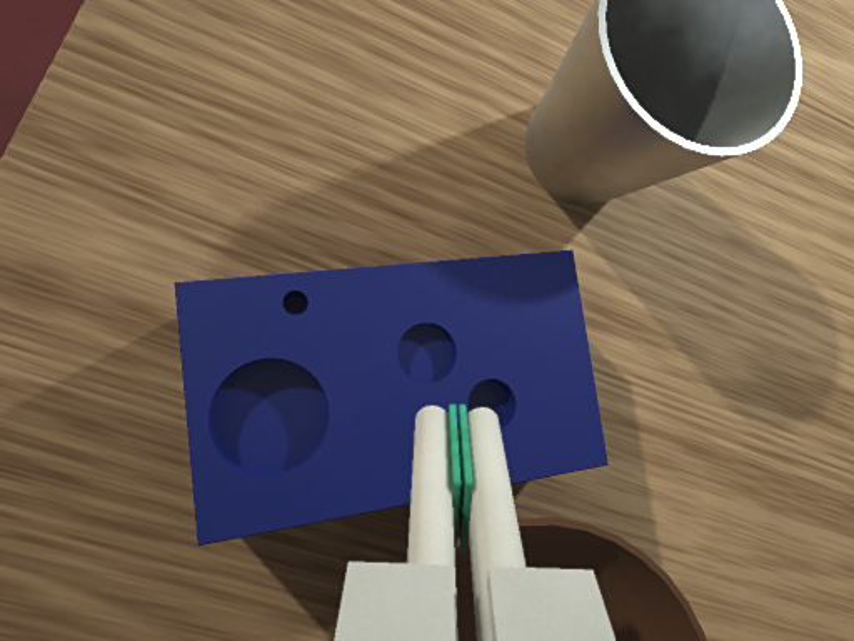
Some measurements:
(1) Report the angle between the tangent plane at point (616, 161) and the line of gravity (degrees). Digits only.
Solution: 8
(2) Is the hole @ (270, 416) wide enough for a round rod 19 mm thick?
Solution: Yes.
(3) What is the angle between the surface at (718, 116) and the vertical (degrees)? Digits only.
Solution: 8
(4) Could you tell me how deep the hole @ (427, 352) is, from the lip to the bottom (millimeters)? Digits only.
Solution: 6
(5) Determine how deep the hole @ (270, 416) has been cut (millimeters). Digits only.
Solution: 9
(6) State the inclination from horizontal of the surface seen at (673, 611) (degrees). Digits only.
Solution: 64
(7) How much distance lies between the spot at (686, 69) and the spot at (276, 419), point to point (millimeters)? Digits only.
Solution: 247
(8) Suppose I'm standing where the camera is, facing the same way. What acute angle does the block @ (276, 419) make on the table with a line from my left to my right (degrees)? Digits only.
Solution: 8
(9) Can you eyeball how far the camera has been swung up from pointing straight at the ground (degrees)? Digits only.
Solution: 16
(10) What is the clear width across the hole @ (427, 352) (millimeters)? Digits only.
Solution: 24
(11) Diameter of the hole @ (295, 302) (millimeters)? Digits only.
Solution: 9
